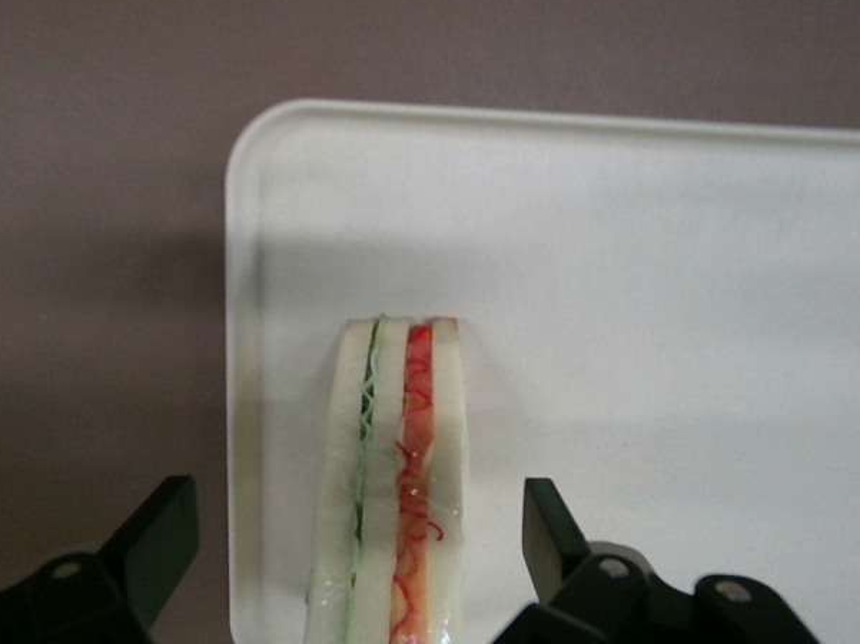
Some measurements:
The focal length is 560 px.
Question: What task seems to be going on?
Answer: Picking or placing a sandwich

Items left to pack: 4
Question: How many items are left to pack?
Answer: 4 items

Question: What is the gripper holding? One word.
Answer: Nothing

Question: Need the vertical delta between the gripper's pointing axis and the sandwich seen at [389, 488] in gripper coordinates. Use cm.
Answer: Down by 0.9 cm

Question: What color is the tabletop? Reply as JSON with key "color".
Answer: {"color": "brown"}

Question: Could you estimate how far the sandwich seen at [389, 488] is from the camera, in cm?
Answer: Approximately 18.1 cm

